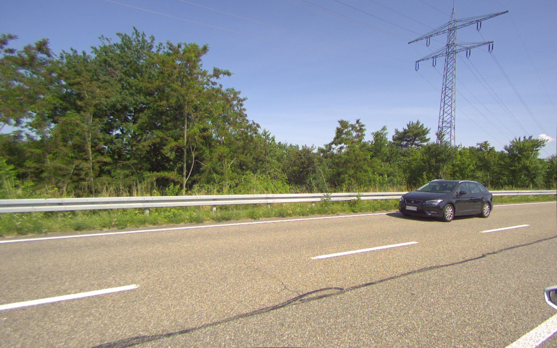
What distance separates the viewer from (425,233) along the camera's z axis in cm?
729

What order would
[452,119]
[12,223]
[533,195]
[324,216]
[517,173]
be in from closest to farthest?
[12,223]
[324,216]
[533,195]
[517,173]
[452,119]

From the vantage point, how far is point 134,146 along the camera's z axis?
63.5 feet

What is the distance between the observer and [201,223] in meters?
7.98

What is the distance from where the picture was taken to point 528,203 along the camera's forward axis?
1663cm

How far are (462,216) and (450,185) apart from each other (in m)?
2.03

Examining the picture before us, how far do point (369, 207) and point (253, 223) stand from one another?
20.1ft

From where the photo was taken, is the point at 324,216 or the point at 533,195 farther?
the point at 533,195

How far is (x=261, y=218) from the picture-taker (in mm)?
9238

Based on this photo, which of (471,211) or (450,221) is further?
(471,211)

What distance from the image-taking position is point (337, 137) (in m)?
25.6

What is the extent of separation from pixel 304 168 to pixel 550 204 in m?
14.6

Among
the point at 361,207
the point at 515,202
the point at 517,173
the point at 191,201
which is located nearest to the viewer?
the point at 191,201

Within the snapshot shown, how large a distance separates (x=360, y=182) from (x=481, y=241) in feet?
49.1

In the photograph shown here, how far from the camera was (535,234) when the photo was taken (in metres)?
7.64

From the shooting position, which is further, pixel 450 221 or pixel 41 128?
pixel 41 128

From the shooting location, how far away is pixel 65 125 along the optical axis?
16982 millimetres

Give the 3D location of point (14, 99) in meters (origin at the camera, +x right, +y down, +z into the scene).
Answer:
(-13.00, -3.58, 13.97)

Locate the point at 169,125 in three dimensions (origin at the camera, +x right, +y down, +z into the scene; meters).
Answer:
(-6.85, -2.99, 17.63)

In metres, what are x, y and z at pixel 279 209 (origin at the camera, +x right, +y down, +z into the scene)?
(-0.04, 1.13, 10.00)

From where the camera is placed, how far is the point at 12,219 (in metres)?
6.43

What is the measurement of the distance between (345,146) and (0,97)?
895 inches

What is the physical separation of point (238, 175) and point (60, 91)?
512 inches
